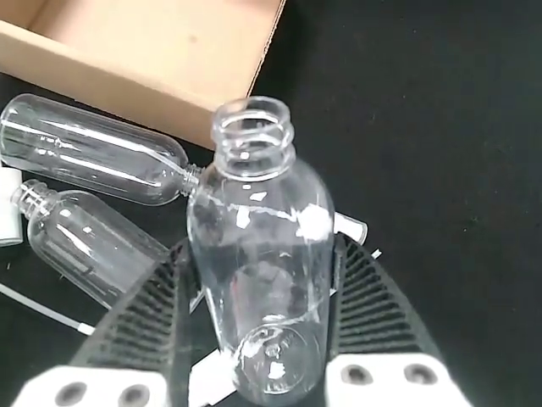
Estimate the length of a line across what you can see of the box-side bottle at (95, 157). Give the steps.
Physical size: about 4.4 cm
Edges: (86, 188), (107, 117)
Size in pixels = sqrt((107 - 86)^2 + (188 - 117)^2) = 74 px
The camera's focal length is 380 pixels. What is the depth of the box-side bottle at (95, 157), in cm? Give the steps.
Depth = focal length * physical size / size in pixels = 380 * 4.4 / 74 = 22.6 cm
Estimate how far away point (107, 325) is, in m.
0.09
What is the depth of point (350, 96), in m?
0.29
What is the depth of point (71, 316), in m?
0.22
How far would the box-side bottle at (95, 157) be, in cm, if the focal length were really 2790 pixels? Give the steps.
Depth = focal length * physical size / size in pixels = 2790 * 4.4 / 74 = 165.9 cm
